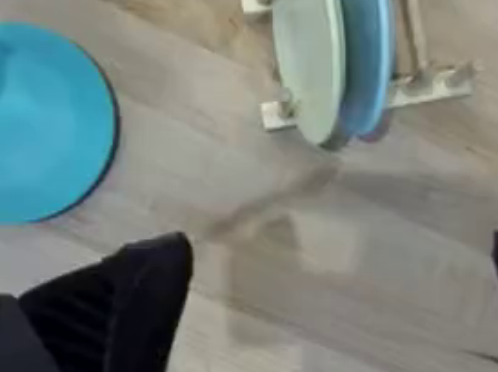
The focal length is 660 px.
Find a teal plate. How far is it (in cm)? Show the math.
Pixel: (9, 120)
Edge pixels: (11, 24), (11, 222)
Size in the image = 222 - 24 = 198 px
True size: about 11.4 cm
Depth = focal length * true size / size in the image = 660 * 11.4 / 198 = 38.0 cm
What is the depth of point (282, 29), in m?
0.368
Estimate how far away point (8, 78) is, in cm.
38.0
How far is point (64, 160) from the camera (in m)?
0.382
